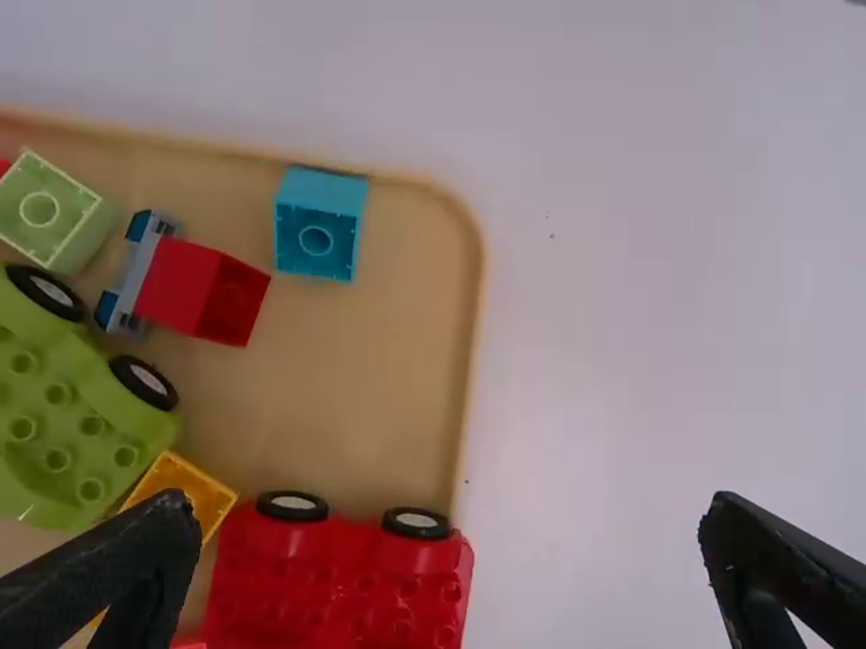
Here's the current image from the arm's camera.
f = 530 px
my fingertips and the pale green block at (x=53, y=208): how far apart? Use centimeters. 19.2 centimeters.
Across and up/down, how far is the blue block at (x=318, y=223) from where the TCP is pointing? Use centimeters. Left by 4.9 centimeters; up by 2.0 centimeters.
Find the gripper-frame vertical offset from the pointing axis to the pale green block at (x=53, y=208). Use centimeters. Up by 2.8 centimeters.
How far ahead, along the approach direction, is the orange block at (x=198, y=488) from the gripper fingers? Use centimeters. 8.1 centimeters.
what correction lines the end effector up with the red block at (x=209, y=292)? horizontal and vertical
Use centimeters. Left by 8.7 centimeters; up by 0.0 centimeters.
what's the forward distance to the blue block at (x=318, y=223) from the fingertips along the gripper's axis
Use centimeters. 13.0 centimeters.
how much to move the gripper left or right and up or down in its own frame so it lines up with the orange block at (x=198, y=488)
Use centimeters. Left by 9.3 centimeters; down by 6.8 centimeters.
